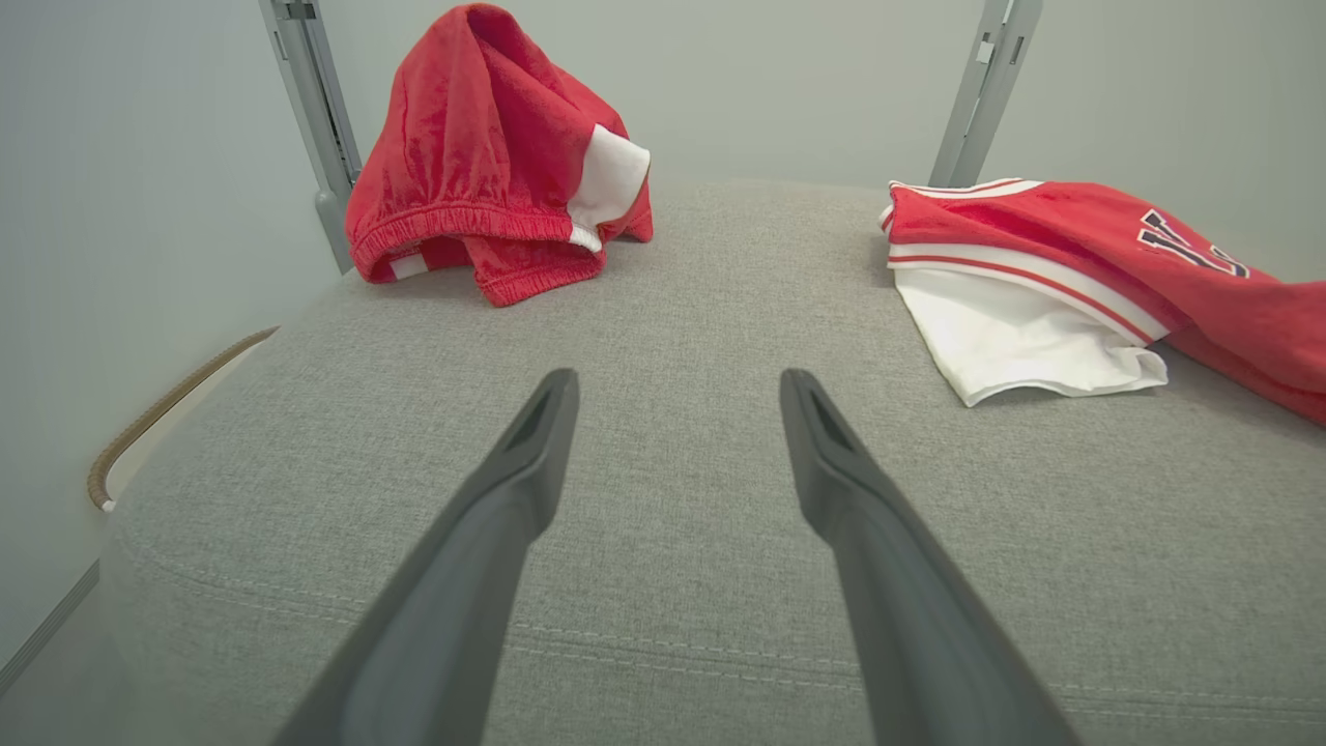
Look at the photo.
how wide would u say the crumpled red garment is
Reply in plain English. 6 in or so.
At what distance from the camera does the crumpled red garment appear? Reply in plain English. 11 in from the camera.
Looking at this photo, what's the depth of the jersey? Reply in plain English. About 11 in.
